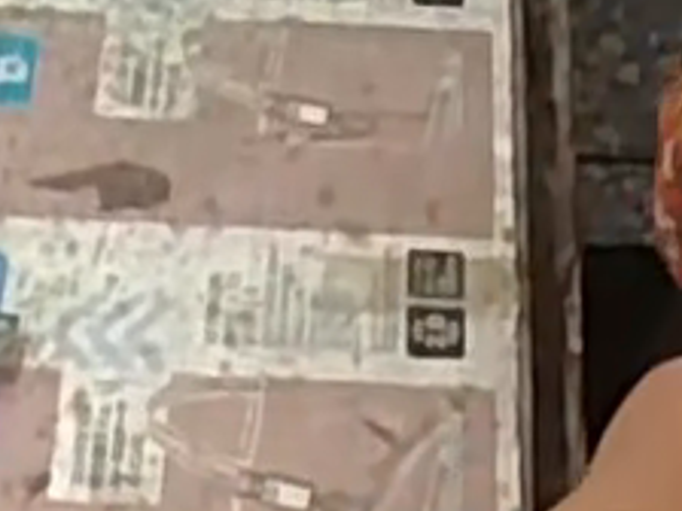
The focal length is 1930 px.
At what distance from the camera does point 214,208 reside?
44.0 centimetres

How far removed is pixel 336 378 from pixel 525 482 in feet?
0.151

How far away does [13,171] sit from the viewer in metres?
0.442

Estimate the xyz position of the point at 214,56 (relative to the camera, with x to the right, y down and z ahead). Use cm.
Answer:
(-3.0, -4.8, 45.8)

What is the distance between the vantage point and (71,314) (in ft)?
1.396

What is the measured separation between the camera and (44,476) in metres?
0.408

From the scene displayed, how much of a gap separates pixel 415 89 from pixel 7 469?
0.131 m

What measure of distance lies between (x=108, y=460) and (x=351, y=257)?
7.2cm

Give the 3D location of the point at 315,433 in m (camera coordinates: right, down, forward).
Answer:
(-0.006, 0.038, 0.416)

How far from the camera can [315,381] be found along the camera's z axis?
16.58 inches

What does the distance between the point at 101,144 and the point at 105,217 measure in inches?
0.74

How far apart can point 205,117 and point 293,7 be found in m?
0.037

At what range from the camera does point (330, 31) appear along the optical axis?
46.1cm

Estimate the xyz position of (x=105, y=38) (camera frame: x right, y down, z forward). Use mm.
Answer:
(-57, -52, 459)

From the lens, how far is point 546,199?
459 millimetres

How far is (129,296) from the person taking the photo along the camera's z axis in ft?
1.404

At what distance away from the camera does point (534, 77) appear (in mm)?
472
